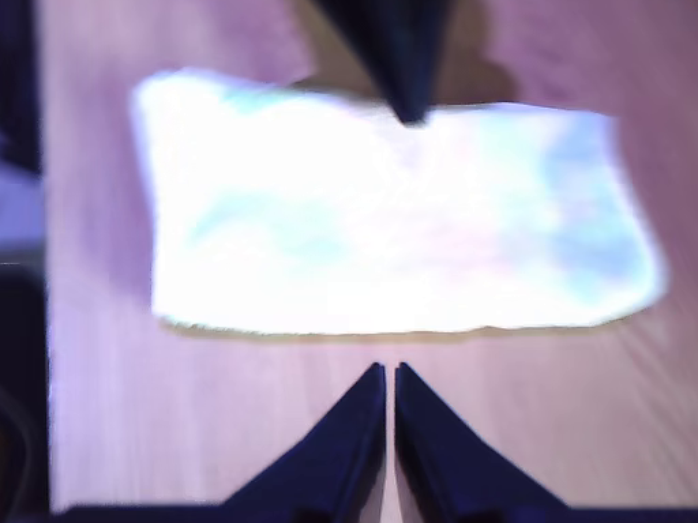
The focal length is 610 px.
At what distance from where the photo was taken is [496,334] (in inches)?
11.40

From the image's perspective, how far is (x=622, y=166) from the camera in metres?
0.361

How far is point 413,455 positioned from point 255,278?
0.588ft

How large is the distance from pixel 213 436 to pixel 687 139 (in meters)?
0.341

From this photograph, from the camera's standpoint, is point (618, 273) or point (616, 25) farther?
point (616, 25)

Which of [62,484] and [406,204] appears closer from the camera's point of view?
[62,484]

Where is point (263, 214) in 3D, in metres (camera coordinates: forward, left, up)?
(0.281, 0.039, 0.021)

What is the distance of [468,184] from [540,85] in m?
0.098

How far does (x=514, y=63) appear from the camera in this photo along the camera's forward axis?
37.0cm

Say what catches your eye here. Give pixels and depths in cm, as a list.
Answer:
- towel (398, 224): 29.9 cm

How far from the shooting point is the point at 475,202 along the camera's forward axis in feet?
1.041

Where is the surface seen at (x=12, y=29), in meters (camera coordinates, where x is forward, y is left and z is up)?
(0.288, 0.153, 0.106)

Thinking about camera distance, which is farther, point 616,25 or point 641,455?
point 616,25

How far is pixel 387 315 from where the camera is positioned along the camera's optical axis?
0.277 meters

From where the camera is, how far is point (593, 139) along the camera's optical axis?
36.3 centimetres

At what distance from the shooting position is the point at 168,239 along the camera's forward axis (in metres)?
0.263

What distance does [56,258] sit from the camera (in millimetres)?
247
